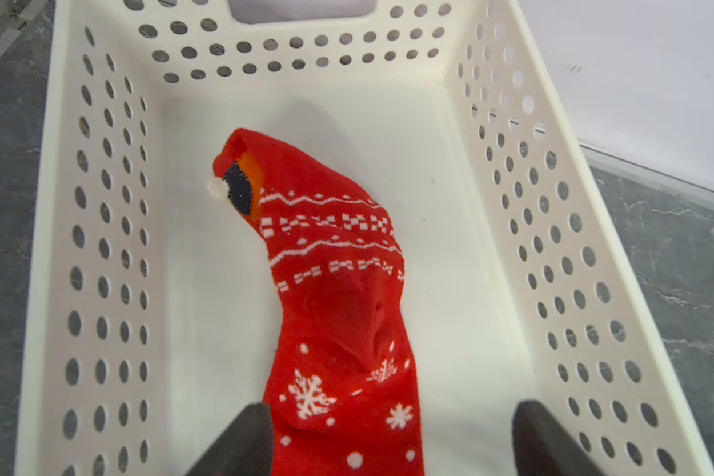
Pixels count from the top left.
Input: Vertically, in the tool's frame, how far is it from the tool tip's line to the white basket @ (56,166), in millimeters? No need to be exact.
Output: 39 mm up
Input: How much distance separates the camera from the white basket @ (56,166), in millimeters? No need to be exact.
Output: around 137 mm
Input: In this wrist-cam shot, is the white basket @ (56,166) on the left or the right side of the fingers?
Output: left
